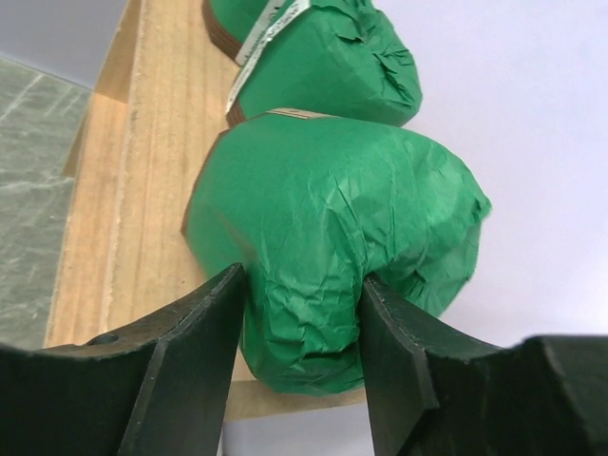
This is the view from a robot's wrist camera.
lens-to-surface at (x=281, y=73) distance (millimetres)	237
the surface at (x=59, y=251) camera range (millimetres)	561
distance the surface at (x=58, y=218) to the surface at (x=429, y=103) (millimetres)	573
depth to the surface at (x=158, y=145) (millimetres)	240
the surface at (x=374, y=249) camera depth (millimetres)	126
3D distance between the surface at (x=281, y=73) and the surface at (x=59, y=251) (millimetres)	506
larger camera distance the surface at (x=58, y=218) or the surface at (x=75, y=332)	surface at (x=58, y=218)
the surface at (x=429, y=103) observed depth (millimetres)	462
